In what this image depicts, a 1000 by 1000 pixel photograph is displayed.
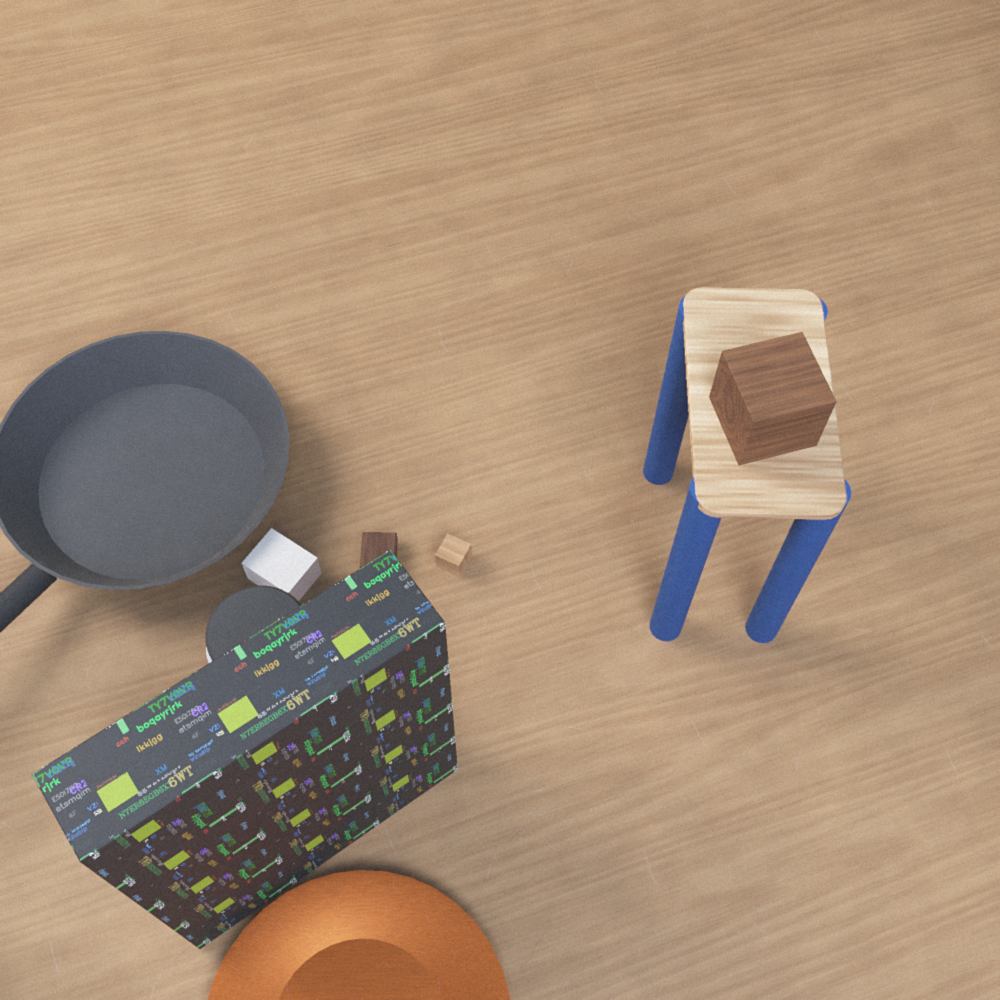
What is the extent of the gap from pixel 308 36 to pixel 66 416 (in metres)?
0.497

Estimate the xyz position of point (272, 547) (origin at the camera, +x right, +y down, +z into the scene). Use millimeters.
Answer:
(-179, 37, 983)

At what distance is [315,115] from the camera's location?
1237mm

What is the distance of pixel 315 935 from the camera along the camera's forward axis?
86.7 cm

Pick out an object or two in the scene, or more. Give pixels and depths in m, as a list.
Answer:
- block (282, 565): 0.976 m

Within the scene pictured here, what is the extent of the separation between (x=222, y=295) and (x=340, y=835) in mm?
515

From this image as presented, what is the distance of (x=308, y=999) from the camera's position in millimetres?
851

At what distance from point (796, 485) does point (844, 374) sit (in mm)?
350

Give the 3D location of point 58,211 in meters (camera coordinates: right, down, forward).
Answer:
(-0.416, -0.272, 1.178)

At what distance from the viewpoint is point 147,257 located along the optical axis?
3.784 feet

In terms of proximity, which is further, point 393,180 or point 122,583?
point 393,180

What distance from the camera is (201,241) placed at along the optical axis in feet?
3.814

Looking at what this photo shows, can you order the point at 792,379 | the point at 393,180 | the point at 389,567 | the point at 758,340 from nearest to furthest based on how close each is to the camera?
the point at 389,567 → the point at 792,379 → the point at 758,340 → the point at 393,180

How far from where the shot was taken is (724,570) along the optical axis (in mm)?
1008

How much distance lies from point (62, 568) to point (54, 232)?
0.368 m

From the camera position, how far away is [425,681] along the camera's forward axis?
73.1 cm

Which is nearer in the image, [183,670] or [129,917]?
[129,917]

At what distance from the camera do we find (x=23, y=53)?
127.5 centimetres
